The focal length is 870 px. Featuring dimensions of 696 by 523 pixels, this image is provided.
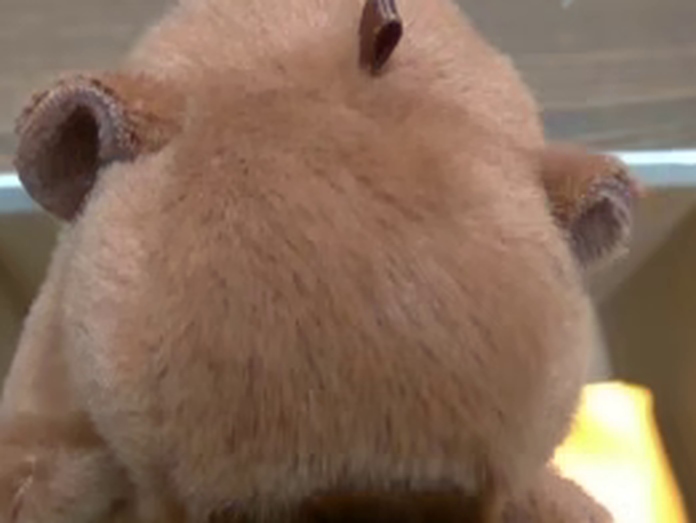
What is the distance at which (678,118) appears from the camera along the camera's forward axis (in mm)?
333

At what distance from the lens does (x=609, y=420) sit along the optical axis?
22.2 cm

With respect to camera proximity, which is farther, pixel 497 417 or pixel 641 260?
pixel 641 260

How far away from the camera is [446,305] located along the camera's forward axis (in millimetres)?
71

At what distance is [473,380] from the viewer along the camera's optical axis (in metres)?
0.071

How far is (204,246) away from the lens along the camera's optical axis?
0.234ft

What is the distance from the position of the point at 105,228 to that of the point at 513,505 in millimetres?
42

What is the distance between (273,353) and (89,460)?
2.1 cm

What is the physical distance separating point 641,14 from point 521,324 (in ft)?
1.045

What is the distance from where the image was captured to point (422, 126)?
0.080 metres

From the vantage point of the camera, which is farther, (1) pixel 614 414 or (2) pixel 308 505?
(1) pixel 614 414

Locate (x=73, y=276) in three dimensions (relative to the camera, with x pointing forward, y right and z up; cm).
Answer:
(7.4, -2.4, -0.1)

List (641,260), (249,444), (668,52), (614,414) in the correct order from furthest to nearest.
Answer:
(668,52)
(641,260)
(614,414)
(249,444)

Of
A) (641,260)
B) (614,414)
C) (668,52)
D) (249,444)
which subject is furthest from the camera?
(668,52)

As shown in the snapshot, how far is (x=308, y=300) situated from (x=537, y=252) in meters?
0.021

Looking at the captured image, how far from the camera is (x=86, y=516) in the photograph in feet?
0.250

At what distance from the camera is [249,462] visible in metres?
0.068

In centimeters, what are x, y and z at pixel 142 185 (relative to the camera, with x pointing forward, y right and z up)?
(7.4, -1.8, 0.7)

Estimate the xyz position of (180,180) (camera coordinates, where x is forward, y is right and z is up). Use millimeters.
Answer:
(74, -14, 7)

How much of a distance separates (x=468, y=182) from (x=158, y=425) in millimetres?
34

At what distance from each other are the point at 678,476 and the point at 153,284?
0.206 meters

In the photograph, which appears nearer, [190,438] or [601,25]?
[190,438]

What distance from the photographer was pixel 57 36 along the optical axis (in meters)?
0.325
